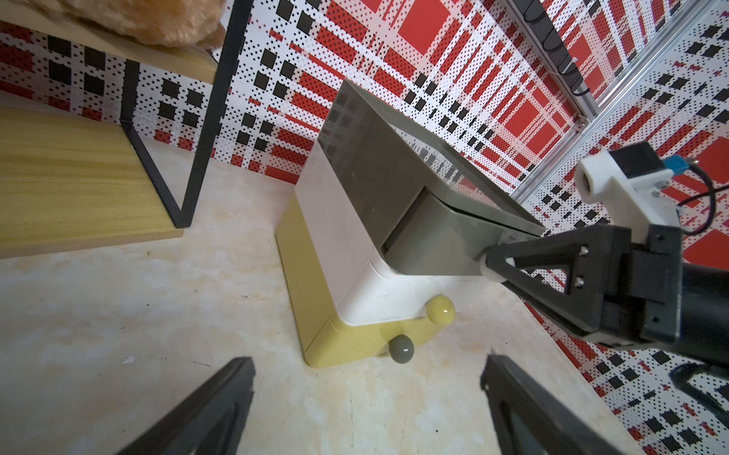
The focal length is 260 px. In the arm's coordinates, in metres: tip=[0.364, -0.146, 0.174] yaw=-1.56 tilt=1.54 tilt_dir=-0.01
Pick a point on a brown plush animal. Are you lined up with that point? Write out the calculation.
Brown plush animal: at (168, 22)
Going straight down, the gripper lands: below the image
Offset right in the image ≈ -0.155 m
Offset up in the image ≈ 0.120 m
Image right, in the arm's axes = (cos(yaw), sin(yaw)) = (cos(-1.56), sin(-1.56)) = (0.011, -1.000)
Image up, in the arm's axes = (-sin(yaw), cos(yaw)) = (1.000, 0.011)
Move = offset right × image right + offset up × image up = -0.155 × (0.011, -1.000) + 0.120 × (1.000, 0.011) = (0.118, 0.156) m
Target = tip + move = (0.364, -0.146) + (0.118, 0.156) = (0.482, 0.010) m
Length of the move = √(0.118² + 0.156²) = 0.196 m
Lined up (within 0.02 m)? 0.196 ≥ 0.02, so no
